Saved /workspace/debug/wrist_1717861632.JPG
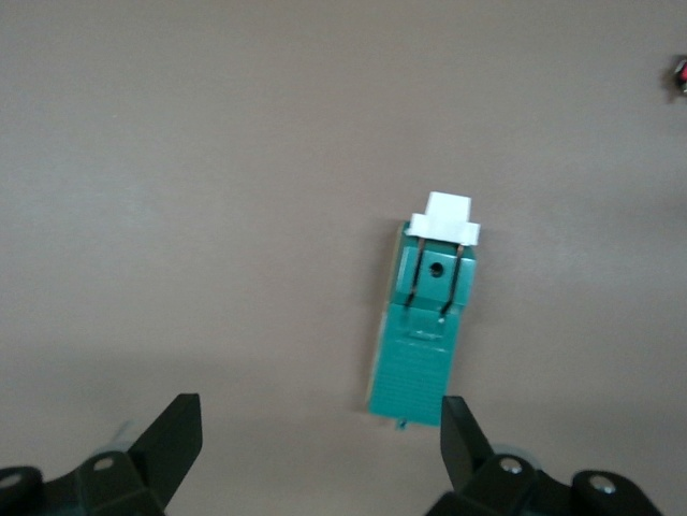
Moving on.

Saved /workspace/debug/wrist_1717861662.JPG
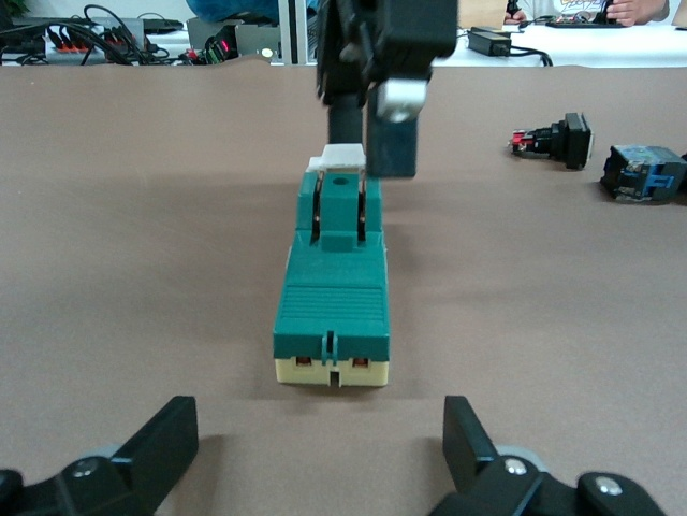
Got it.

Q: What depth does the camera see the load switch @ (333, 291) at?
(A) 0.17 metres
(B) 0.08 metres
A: A
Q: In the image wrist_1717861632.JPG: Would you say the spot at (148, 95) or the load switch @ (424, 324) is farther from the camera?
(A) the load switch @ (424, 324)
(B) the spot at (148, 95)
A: B
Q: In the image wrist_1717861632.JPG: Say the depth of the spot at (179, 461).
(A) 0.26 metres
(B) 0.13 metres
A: B
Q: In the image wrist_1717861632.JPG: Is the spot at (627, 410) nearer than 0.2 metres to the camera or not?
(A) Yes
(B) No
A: B
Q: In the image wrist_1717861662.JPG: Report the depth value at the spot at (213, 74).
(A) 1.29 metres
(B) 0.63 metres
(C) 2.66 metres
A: B
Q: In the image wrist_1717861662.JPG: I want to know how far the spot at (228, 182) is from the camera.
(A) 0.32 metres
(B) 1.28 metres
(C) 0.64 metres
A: A
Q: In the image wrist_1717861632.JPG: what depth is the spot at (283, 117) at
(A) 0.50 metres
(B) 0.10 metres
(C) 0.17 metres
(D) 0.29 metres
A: D
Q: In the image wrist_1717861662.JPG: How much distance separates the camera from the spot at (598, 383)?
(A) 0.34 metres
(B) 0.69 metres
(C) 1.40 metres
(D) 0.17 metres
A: D
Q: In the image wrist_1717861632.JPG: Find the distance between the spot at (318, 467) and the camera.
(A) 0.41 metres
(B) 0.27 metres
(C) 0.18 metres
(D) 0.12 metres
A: B
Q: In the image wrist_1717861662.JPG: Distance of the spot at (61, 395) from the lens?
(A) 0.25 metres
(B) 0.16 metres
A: B
